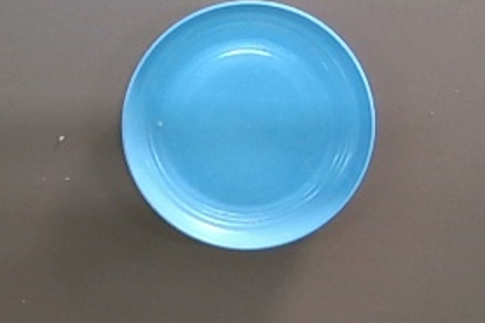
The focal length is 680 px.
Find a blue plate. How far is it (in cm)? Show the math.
Pixel: (248, 109)
Edge pixels: (122, 125), (374, 125)
Span in the image = 374 − 122 = 252 px
Real span ≈ 19.7 cm
Depth = focal length × real span ÷ span in the image = 680 × 19.7 ÷ 252 = 53.2 cm
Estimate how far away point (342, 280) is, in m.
0.574
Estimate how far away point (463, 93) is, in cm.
55.9
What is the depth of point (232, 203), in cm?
55.2
